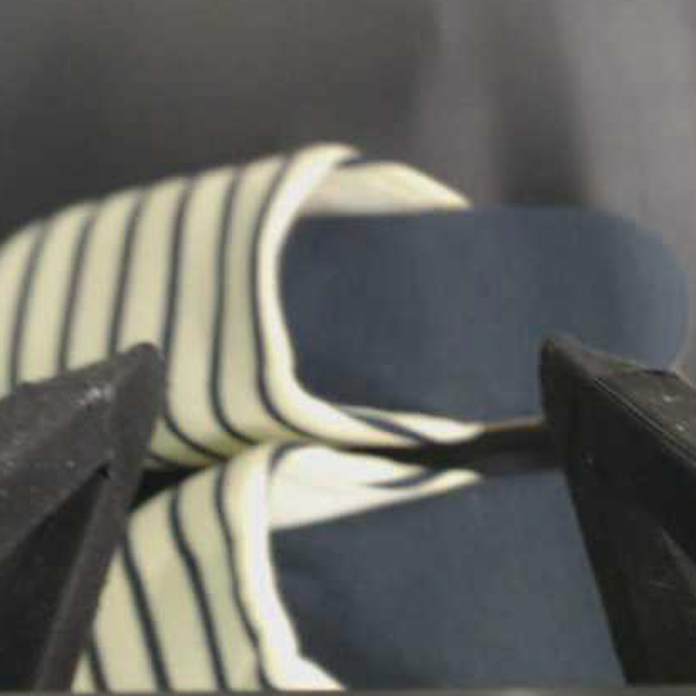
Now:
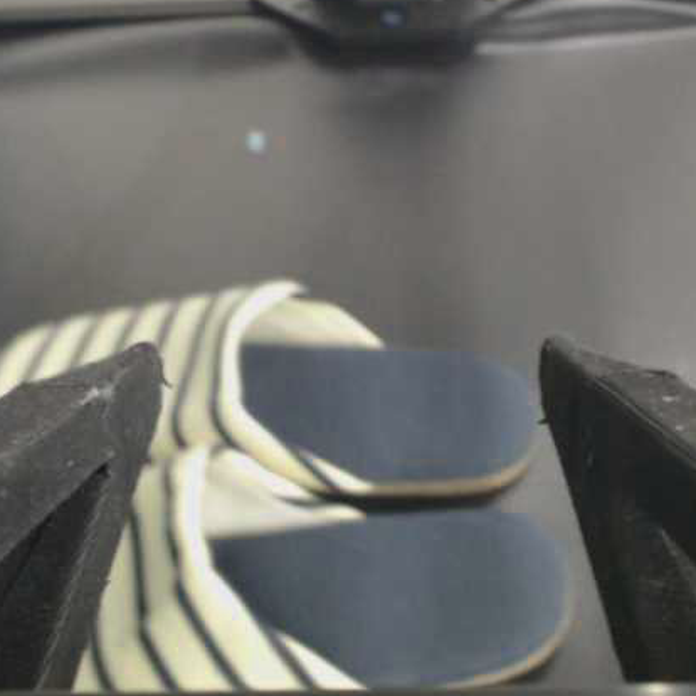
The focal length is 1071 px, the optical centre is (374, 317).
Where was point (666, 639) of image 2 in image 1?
on the gripper
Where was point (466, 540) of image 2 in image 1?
hidden
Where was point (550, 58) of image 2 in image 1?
out of view
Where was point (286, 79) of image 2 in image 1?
out of view
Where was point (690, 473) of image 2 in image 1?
on the gripper
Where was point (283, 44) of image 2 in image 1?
out of view
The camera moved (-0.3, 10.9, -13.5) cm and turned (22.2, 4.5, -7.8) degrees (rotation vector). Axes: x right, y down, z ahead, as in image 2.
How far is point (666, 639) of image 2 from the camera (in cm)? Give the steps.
Match in image 1: it moves with the camera, so can't triangulate
Depth by eye: about 12.1 cm
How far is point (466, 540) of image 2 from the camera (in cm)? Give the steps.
Match in image 1: hidden, so can't triangulate
Depth by eye: about 41.8 cm
